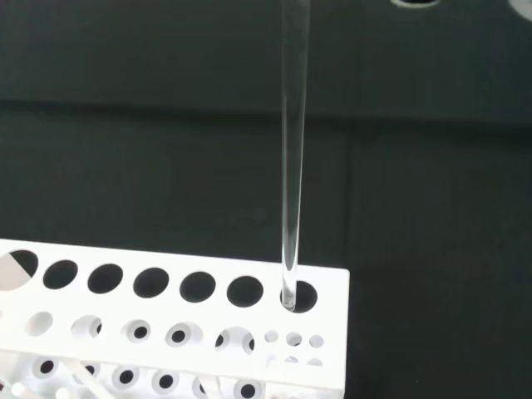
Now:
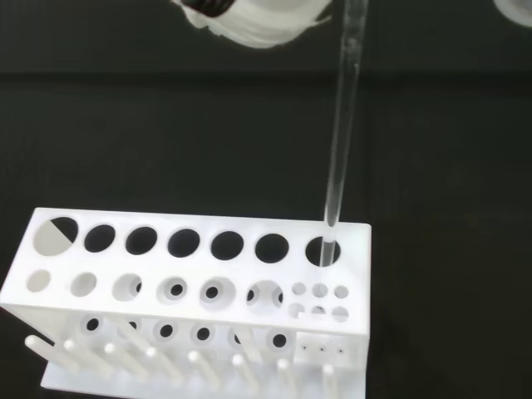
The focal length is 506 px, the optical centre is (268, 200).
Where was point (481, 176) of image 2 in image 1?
[459, 226]
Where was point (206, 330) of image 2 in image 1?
[169, 377]
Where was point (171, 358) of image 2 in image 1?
out of view
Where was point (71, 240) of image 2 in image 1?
[30, 274]
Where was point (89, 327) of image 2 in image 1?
[42, 370]
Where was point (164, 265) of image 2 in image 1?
[128, 305]
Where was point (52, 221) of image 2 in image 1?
[11, 254]
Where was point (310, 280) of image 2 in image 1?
[283, 327]
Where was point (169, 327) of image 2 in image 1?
[130, 372]
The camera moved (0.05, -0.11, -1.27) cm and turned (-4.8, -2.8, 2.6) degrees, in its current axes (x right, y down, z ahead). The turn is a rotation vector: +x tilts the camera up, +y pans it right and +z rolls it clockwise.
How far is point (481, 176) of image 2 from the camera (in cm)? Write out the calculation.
Match in image 1: (459, 226)
Lens distortion: small
Without the rotation = (459, 226) rotated by (4.8, 2.8, -2.6) degrees = (488, 174)
Disparity in x = 488 - 481 = 7 px, too small to triangulate
Estimated depth ~ 43.0 cm
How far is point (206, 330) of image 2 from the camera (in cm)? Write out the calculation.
Match in image 1: (169, 377)
Lens distortion: small
Without the rotation = (169, 377) rotated by (4.8, 2.8, -2.6) degrees = (204, 333)
Disparity in y = 333 - 330 = 3 px, too small to triangulate
Estimated depth ~ 38.6 cm
